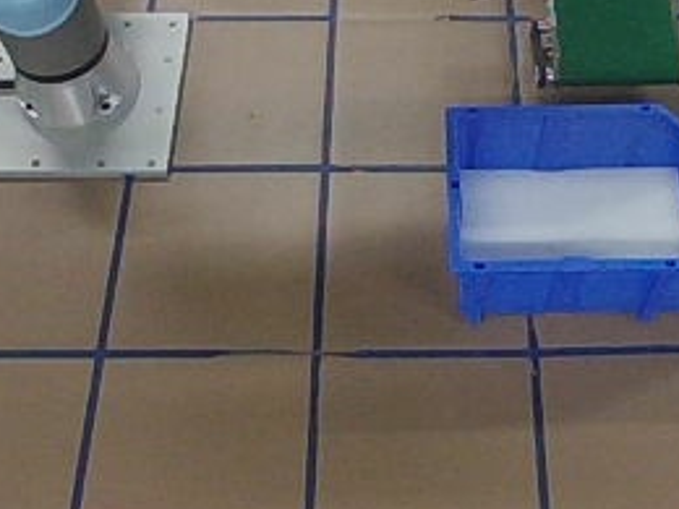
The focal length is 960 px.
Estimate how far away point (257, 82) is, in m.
1.250
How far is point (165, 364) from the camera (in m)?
1.058
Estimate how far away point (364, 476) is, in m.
0.998
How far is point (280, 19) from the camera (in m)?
1.300
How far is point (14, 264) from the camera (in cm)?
111.8
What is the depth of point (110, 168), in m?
1.177
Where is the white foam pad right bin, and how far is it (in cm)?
(502, 212), 111.3 cm
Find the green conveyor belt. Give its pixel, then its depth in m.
(612, 11), 1.211 m
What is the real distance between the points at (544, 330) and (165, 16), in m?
0.657
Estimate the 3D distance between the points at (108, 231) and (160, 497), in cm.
32.9
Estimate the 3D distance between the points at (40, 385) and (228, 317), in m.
0.213
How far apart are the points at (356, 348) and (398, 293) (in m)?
0.081
